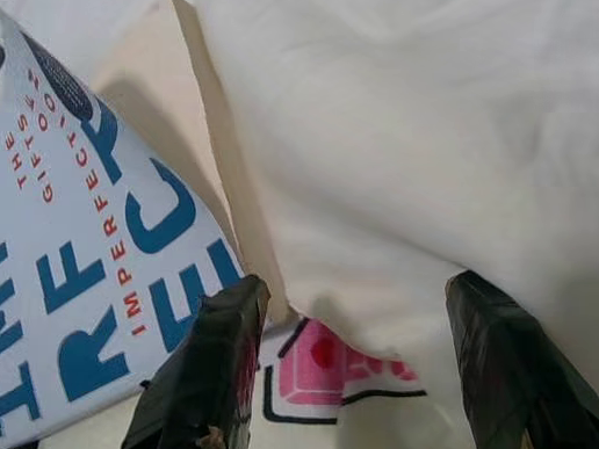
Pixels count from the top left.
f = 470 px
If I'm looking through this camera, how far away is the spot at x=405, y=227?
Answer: It's about 10.4 cm away.
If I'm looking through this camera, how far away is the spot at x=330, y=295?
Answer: It's about 13.5 cm away.
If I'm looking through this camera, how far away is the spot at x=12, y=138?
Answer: It's about 19.9 cm away.
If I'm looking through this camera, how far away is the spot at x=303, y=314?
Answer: It's about 14.2 cm away.
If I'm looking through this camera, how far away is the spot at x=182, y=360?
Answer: It's about 7.5 cm away.
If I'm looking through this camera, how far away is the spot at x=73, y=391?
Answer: It's about 17.9 cm away.
